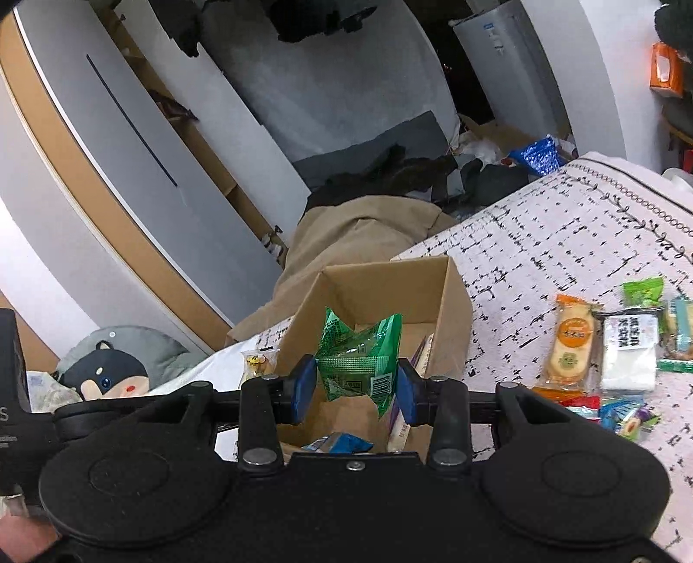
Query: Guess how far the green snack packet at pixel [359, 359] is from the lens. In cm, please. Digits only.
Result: 12.6
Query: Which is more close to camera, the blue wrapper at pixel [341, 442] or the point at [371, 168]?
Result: blue wrapper at pixel [341, 442]
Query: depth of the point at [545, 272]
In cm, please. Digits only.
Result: 30.8
